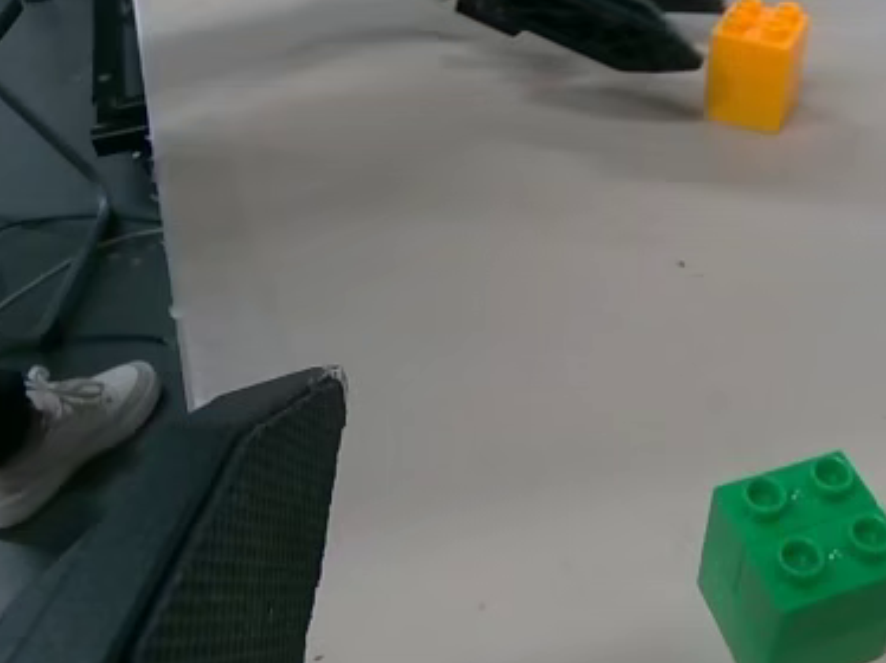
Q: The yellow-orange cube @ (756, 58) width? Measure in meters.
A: ~0.033 m
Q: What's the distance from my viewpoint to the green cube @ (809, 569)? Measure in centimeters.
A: ~17.7 cm
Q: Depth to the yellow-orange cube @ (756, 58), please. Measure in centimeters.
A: ~34.0 cm
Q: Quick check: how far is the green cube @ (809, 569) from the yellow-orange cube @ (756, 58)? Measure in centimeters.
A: ~21.4 cm
